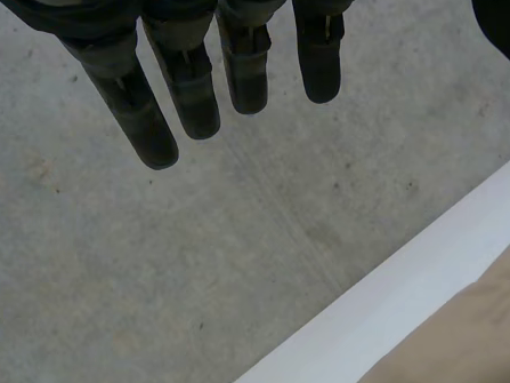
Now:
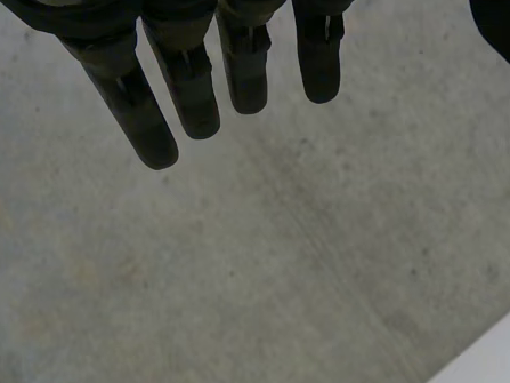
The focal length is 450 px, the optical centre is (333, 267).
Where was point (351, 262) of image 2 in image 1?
[275, 173]
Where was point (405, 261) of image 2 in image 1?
[328, 174]
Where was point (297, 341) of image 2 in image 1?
[220, 249]
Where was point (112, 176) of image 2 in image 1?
[12, 71]
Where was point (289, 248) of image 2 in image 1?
[210, 157]
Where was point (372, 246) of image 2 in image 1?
[295, 158]
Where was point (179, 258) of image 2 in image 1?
[94, 164]
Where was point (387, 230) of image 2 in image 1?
[311, 142]
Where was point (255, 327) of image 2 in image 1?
[176, 235]
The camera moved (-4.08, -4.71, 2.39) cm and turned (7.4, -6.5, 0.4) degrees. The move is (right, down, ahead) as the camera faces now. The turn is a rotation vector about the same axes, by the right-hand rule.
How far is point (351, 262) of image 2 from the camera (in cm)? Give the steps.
Same point in image 1: (275, 173)
Lens distortion: small
Corrected for the turn = (275, 173) rotated by (-7.4, 6.5, -0.4) degrees = (327, 233)
Disparity in y = 233 - 262 = -29 px
Pixels from centre = 233 - 267 = -34 px
Depth = (focal length * move down - pixels from centre * move ahead) / disparity = (450 * (-4.71) - (-34) * 2.39) / (-29) = (-2119.5 - (-81.26)) / (-29) = -2038.24 / (-29) = 70.3 cm
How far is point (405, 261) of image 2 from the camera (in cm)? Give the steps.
Same point in image 1: (328, 174)
Lens distortion: small
Corrected for the turn = (328, 174) rotated by (-7.4, 6.5, -0.4) degrees = (378, 233)
Disparity in y = 233 - 261 = -28 px
Pixels from centre = 233 - 267 = -34 px
Depth = (focal length * move down - pixels from centre * move ahead) / disparity = (450 * (-4.71) - (-34) * 2.39) / (-28) = (-2119.5 - (-81.26)) / (-28) = -2038.24 / (-28) = 72.8 cm
